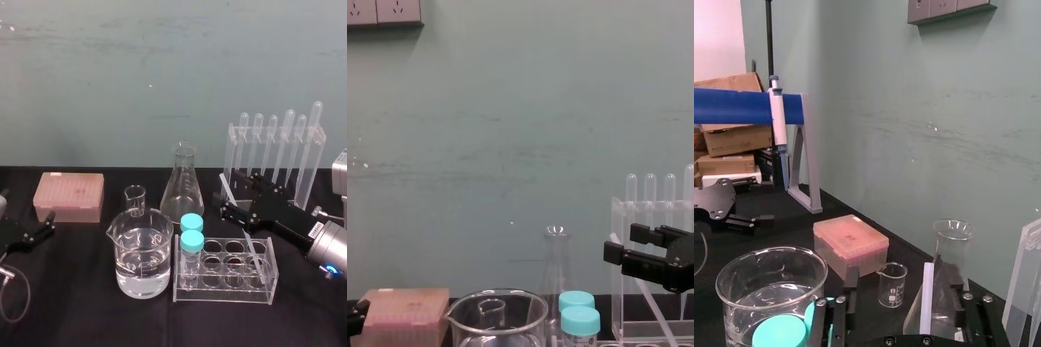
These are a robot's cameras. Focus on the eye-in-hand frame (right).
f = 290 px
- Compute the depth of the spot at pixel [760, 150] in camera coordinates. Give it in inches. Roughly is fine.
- Looks like 74in.
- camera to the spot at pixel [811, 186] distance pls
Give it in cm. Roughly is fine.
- The spot at pixel [811, 186] sits about 68cm away.
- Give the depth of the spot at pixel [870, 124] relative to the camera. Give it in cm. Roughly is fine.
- Approximately 108cm.
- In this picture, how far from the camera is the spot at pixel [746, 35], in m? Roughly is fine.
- Around 2.33m.
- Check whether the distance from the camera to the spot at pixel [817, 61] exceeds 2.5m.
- no
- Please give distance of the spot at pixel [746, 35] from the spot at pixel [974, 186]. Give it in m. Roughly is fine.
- Roughly 2.32m.
